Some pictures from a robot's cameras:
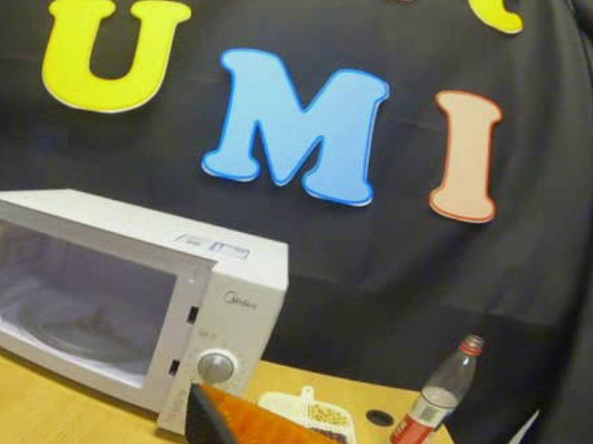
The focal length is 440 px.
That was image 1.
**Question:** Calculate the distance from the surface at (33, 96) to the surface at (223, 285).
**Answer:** 70.7 centimeters

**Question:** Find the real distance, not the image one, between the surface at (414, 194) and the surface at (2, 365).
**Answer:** 79.8 centimeters

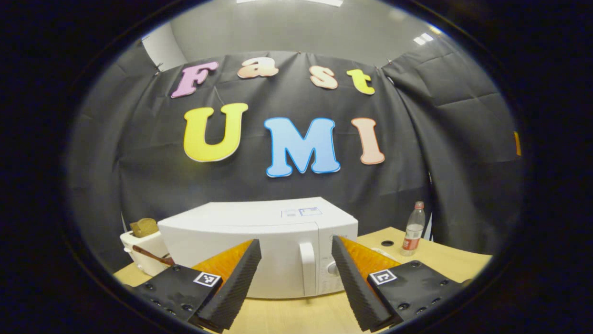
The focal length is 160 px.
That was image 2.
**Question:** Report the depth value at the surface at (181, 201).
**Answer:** 54.7 centimeters

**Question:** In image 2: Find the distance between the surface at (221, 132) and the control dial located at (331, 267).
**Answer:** 73.7 centimeters

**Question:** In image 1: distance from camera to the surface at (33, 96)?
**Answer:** 75.4 centimeters

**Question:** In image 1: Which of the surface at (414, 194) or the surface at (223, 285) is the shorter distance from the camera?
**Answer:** The surface at (223, 285)

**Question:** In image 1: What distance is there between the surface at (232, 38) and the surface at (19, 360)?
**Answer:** 77.9 centimeters

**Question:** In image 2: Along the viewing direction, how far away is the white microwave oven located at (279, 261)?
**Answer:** 23.0 centimeters

